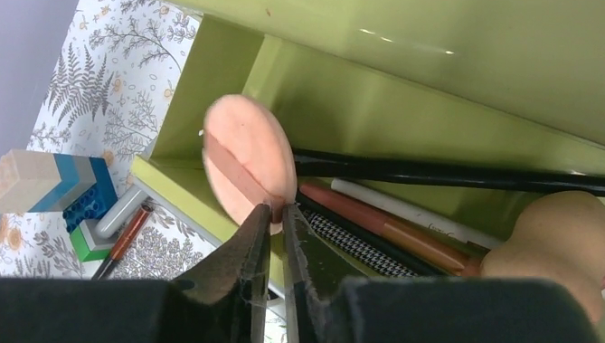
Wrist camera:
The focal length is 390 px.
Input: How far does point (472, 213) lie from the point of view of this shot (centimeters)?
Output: Approx. 18.5 cm
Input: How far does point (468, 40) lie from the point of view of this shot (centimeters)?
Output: Approx. 9.7 cm
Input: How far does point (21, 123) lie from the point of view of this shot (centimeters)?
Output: Approx. 49.7 cm
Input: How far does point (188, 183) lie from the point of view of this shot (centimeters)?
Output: Approx. 19.6 cm
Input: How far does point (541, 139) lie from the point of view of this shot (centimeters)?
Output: Approx. 17.2 cm
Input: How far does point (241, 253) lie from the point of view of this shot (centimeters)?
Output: Approx. 9.4 cm
